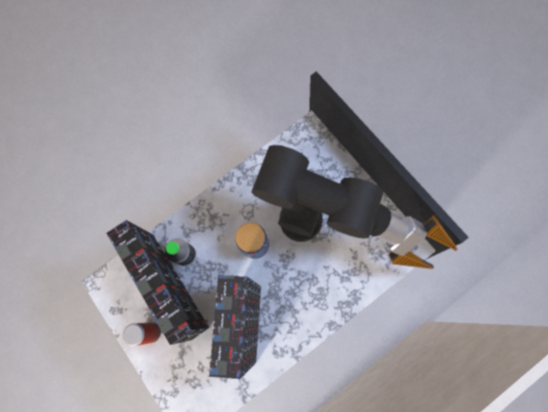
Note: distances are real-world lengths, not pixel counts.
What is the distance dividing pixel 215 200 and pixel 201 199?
40mm

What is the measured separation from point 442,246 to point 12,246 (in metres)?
1.938

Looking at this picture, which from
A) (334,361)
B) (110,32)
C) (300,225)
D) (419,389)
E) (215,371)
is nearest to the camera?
(215,371)

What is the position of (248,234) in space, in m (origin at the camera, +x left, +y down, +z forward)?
(0.064, 0.072, 1.069)

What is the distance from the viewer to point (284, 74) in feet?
7.170

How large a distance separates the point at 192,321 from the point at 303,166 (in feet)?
1.499

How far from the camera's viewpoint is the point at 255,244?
41.82 inches

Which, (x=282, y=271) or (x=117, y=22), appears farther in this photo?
(x=117, y=22)

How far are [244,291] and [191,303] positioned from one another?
1.021 feet

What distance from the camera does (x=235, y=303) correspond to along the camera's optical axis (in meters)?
0.859

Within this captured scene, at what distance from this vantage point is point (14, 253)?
80.51 inches

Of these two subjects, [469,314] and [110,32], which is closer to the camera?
[469,314]

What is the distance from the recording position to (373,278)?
1.145 metres

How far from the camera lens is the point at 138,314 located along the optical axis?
1160mm

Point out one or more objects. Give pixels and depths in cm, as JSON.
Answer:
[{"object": "can", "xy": [141, 334], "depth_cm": 101.6}, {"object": "bottle", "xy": [180, 252], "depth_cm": 108.4}, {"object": "box", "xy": [235, 326], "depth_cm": 84.8}]

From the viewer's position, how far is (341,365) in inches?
72.10

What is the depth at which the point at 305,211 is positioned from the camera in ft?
3.274

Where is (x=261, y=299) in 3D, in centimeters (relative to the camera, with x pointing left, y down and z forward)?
(3.4, 24.8, 115.0)
